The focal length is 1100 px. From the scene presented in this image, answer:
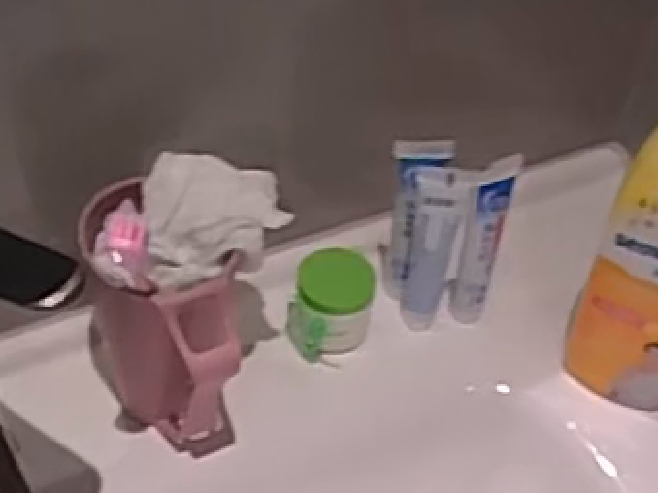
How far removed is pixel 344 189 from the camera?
72.0 centimetres

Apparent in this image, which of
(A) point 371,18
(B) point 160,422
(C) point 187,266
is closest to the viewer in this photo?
(C) point 187,266

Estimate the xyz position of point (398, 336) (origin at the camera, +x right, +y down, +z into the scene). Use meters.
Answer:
(0.040, 0.052, 0.631)

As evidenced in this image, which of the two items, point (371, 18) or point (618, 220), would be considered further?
point (371, 18)

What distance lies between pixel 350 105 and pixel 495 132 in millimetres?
95

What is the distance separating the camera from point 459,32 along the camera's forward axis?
699 mm

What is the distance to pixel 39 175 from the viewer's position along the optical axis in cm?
62.2

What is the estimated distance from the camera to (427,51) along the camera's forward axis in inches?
27.72

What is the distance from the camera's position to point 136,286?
0.483m

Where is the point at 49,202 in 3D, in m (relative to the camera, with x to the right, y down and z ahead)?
(-0.160, -0.025, 0.627)

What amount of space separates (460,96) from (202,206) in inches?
10.06

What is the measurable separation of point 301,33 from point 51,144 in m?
0.171

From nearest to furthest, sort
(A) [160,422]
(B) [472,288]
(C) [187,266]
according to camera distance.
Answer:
(C) [187,266]
(A) [160,422]
(B) [472,288]

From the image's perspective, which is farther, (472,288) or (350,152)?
(350,152)

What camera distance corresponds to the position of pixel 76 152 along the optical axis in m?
0.635

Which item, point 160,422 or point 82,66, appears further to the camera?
point 82,66

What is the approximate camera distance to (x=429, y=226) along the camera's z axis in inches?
22.82

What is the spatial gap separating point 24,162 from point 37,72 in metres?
0.050

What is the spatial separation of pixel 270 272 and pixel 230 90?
0.119 m

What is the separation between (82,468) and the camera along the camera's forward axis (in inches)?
21.39

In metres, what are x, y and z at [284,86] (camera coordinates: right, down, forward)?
(-0.028, -0.100, 0.693)

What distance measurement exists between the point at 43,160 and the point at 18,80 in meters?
0.046

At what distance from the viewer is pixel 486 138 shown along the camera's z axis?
0.718m
